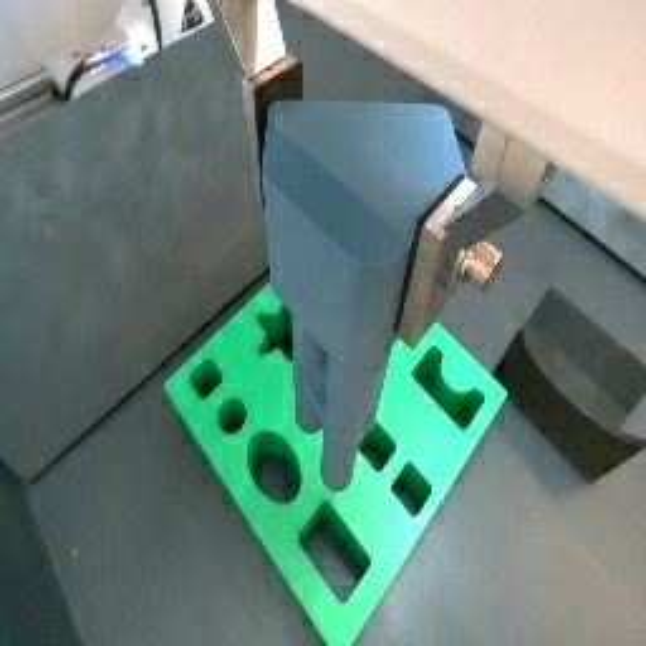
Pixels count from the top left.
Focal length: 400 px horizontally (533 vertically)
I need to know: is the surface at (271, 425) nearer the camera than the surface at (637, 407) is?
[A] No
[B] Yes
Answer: B
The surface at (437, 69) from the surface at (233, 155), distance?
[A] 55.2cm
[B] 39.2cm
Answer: B
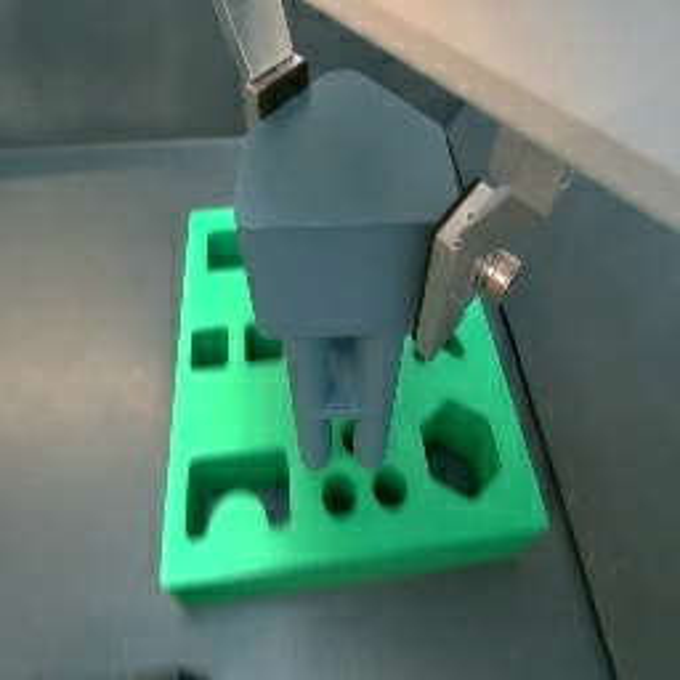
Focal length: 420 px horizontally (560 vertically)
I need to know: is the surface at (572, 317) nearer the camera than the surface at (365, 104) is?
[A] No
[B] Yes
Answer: A
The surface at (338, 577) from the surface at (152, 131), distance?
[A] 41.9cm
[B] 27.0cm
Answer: A
